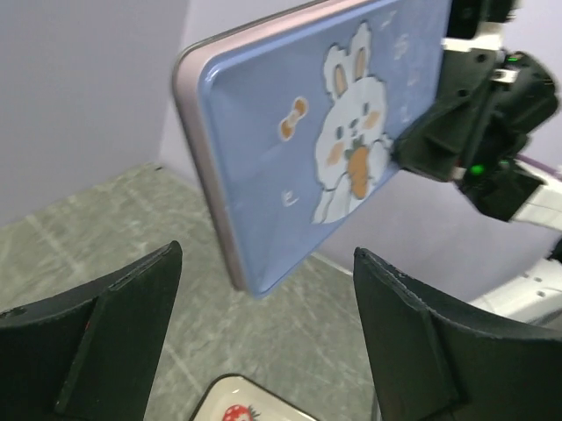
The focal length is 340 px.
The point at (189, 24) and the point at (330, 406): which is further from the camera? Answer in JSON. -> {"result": "point at (189, 24)"}
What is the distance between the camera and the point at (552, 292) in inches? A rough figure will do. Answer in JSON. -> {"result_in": 19}
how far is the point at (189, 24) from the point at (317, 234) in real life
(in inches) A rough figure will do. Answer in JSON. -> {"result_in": 31}
